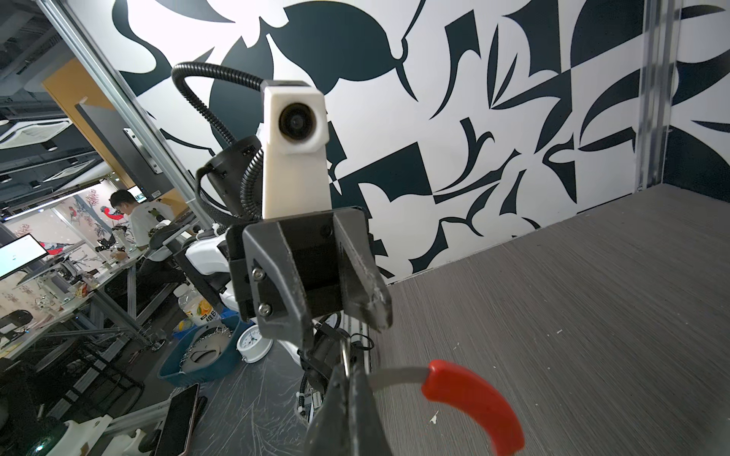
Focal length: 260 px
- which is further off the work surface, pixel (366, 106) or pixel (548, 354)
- pixel (366, 106)
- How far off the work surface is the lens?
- 45.0 centimeters
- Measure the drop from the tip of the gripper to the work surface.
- 36.9 centimeters
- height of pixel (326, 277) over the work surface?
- 35.0 centimeters
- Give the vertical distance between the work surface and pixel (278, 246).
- 39.8 centimeters
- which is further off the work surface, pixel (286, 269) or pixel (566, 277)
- pixel (286, 269)
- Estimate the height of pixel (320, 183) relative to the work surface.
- 40.6 centimeters
